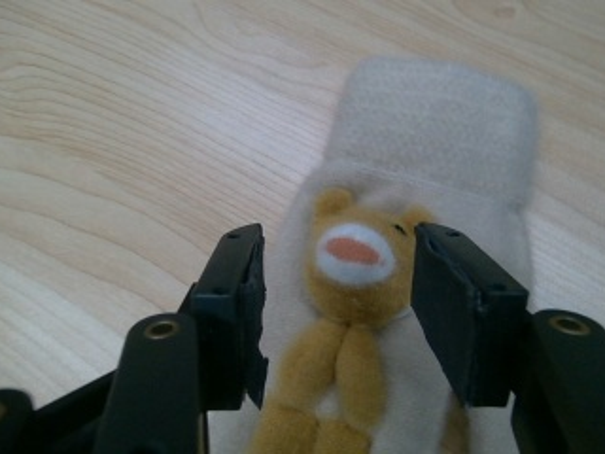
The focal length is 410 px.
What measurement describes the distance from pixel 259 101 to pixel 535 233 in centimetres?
12.7

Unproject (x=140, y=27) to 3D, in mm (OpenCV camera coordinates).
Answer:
(-81, -100, 205)

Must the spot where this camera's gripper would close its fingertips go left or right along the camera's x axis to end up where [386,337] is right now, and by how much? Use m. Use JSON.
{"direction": "right", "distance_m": 0.018}

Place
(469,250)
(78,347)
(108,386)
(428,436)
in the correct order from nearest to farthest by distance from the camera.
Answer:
(108,386)
(469,250)
(428,436)
(78,347)

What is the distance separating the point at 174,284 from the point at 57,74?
12.6 cm

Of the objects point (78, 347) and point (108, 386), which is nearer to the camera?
point (108, 386)

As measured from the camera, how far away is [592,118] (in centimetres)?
16.9

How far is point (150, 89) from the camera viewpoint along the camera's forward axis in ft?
0.632

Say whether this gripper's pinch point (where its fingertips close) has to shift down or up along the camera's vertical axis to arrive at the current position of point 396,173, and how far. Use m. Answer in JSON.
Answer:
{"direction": "up", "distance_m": 0.026}

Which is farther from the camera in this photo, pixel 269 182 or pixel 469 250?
pixel 269 182

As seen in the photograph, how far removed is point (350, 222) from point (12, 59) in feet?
0.644

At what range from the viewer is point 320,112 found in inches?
7.11

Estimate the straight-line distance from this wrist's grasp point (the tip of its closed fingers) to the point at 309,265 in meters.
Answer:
0.026

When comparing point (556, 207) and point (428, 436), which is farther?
point (556, 207)

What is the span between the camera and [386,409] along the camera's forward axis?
0.131 m

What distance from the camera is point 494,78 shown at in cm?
15.7

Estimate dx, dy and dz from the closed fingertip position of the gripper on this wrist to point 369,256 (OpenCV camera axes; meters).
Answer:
(0.012, 0.003, 0.015)

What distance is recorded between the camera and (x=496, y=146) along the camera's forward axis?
154mm

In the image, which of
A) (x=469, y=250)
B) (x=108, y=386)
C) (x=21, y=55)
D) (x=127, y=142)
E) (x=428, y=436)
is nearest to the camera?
(x=108, y=386)

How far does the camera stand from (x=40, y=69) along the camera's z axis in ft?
0.664

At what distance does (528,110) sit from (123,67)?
0.182 meters

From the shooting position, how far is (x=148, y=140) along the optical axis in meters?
0.184

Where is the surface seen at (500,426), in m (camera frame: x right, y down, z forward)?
(0.058, 0.058, 0.119)

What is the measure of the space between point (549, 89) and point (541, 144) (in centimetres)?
2.7

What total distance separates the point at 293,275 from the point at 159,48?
132 mm

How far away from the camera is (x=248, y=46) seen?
19.5cm

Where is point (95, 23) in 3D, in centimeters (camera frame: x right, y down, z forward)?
(-10.6, -10.4, 20.9)
